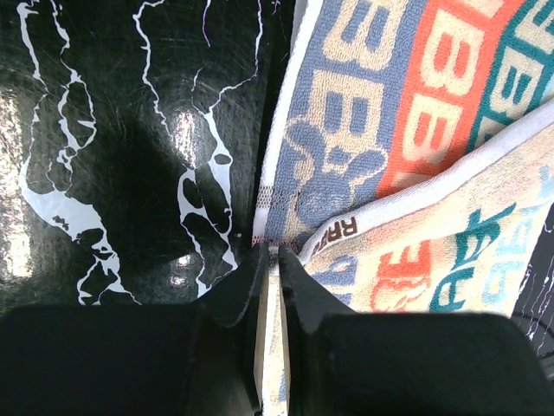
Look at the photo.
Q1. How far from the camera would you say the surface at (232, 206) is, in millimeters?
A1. 156 mm

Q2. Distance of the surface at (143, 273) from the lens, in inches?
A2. 5.8 in

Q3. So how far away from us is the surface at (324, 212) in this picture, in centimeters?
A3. 16.8 cm

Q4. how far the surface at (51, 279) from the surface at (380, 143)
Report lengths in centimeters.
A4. 15.8 cm

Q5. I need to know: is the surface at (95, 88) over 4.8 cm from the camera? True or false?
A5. true

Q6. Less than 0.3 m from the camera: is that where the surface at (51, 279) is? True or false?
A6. true

